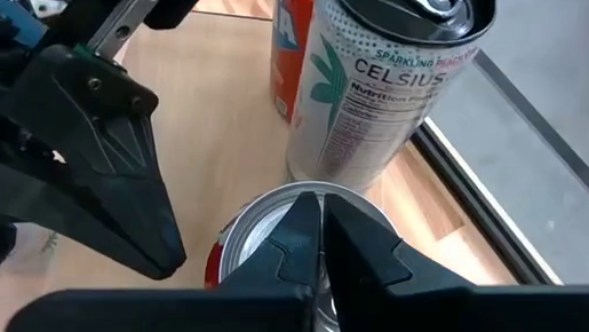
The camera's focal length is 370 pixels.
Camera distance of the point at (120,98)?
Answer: 14.6cm
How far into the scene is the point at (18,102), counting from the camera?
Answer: 11.5cm
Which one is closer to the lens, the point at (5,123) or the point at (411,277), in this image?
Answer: The point at (411,277)
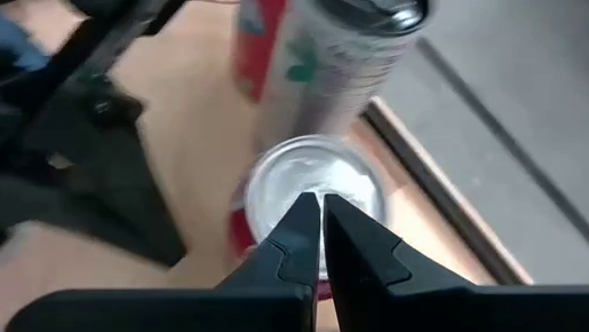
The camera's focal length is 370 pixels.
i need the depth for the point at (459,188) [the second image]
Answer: 147.5cm
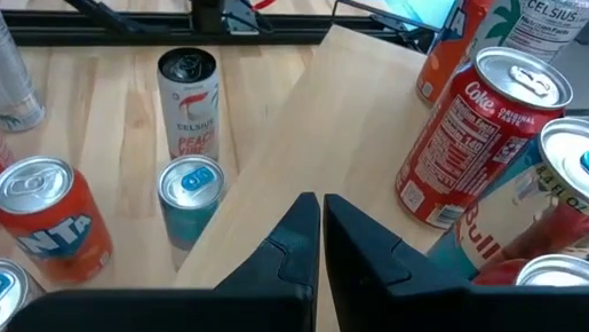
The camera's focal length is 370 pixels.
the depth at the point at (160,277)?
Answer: 37.2cm
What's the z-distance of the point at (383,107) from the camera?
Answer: 36.2cm
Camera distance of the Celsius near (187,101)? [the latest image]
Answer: 34.4cm
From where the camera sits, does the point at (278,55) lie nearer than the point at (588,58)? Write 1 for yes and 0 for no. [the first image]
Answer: 1
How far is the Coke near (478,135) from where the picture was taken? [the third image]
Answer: 20.4cm
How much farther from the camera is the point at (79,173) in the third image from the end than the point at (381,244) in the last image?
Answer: 5.1cm
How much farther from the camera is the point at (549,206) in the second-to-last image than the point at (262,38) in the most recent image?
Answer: 89.2cm
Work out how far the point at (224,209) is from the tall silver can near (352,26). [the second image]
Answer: 16.1cm
